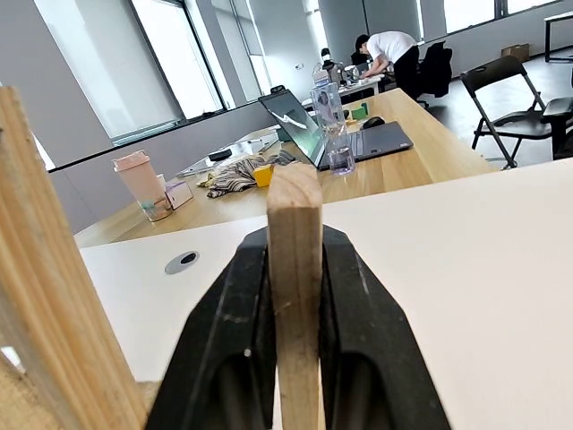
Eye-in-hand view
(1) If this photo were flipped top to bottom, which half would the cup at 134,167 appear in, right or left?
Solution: left
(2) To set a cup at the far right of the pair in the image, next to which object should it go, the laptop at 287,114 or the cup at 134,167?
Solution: the laptop
